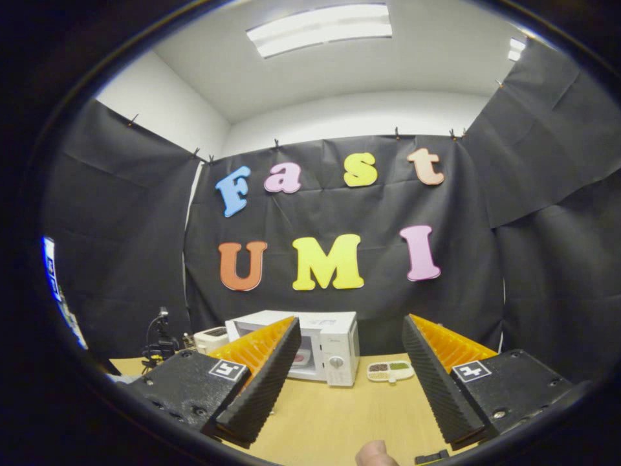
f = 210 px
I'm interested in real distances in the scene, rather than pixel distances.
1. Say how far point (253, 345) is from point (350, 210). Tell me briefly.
100.1 centimetres
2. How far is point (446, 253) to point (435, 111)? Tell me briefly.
My estimate is 164.5 centimetres.
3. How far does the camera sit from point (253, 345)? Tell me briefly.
Estimated at 11.0 centimetres.
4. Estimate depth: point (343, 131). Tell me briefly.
I'd estimate 143.9 centimetres.
